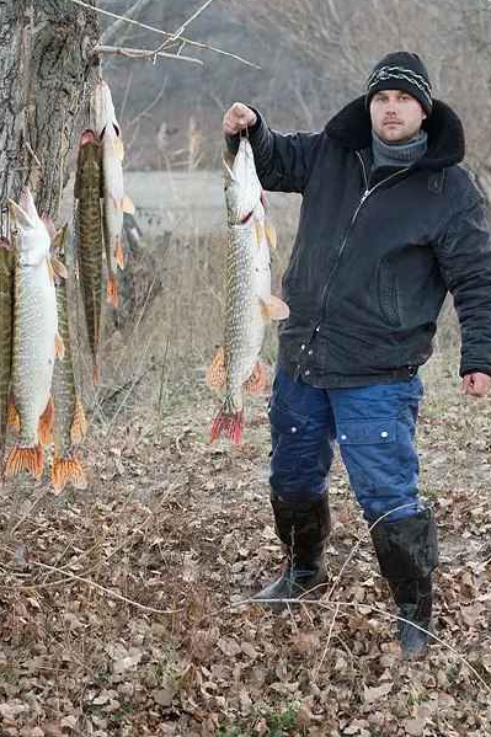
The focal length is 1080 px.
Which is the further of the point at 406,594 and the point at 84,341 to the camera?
the point at 84,341

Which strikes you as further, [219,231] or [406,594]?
[219,231]

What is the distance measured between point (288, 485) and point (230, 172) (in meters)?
1.66

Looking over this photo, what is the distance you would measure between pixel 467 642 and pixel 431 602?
0.97 ft

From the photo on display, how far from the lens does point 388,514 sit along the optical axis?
15.3ft

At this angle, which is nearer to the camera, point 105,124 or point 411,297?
point 105,124

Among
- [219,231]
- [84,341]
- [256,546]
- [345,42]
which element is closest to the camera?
[256,546]

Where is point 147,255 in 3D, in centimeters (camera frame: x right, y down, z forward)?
(-94, -108, 1037)

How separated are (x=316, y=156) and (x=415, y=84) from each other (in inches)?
21.3

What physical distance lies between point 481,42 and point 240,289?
12.5m

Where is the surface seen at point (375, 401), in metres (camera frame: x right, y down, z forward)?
(0.55, 0.14, 4.61)

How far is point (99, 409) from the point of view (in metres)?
6.98

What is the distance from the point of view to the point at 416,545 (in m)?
4.72

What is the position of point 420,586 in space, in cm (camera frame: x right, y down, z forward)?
(77, 96, 480)

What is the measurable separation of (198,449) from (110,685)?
3013mm

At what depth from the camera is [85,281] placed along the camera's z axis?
400 cm

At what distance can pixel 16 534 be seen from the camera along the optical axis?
5396 millimetres

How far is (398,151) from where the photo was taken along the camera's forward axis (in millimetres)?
4646

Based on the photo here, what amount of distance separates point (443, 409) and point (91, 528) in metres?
3.63

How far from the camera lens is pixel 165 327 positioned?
29.7 feet

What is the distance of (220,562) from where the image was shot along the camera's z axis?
5.69 meters

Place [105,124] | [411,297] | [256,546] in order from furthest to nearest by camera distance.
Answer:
[256,546], [411,297], [105,124]

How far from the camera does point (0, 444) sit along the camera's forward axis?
389cm
